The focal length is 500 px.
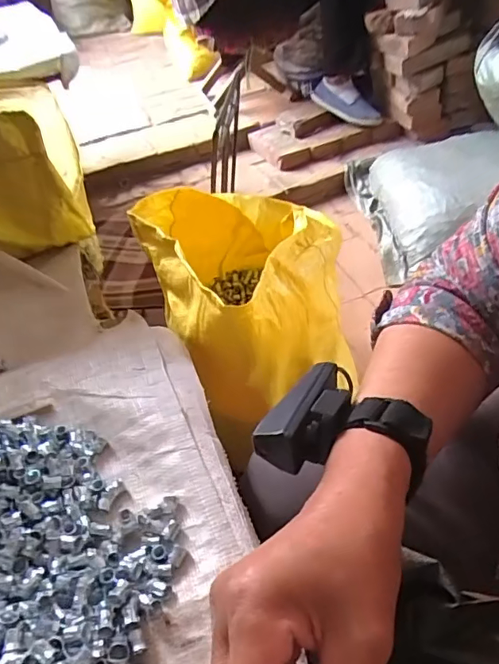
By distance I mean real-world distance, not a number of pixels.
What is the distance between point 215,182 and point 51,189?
1.380 ft

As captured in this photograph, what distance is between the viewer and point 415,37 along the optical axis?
4.795ft

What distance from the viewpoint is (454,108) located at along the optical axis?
5.259ft

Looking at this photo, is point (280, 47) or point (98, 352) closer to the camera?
point (98, 352)

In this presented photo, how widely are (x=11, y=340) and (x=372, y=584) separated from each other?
45.3 cm

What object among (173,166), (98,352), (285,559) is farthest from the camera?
(173,166)

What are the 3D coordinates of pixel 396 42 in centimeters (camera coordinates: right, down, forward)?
(43.0, -84.4, 151.4)

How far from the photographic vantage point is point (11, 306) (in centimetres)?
54.0

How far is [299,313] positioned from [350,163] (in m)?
1.253

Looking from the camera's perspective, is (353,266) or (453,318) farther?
(353,266)

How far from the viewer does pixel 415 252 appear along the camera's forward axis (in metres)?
1.265

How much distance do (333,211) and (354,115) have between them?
37.6 centimetres

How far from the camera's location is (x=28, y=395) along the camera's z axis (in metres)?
0.441

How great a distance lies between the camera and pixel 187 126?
1.842 meters

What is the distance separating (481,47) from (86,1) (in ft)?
4.958

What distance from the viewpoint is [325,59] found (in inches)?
71.62

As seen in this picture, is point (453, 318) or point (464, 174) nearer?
point (453, 318)

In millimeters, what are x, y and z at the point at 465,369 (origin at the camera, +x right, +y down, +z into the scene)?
(138, 24, 314)

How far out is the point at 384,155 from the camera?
5.168 feet

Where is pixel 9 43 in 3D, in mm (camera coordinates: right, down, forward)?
(-454, -546, 1001)

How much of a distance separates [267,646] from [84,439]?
269 mm

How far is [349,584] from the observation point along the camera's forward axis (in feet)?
0.616

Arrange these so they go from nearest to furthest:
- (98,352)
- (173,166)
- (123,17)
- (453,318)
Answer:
(453,318) → (98,352) → (173,166) → (123,17)
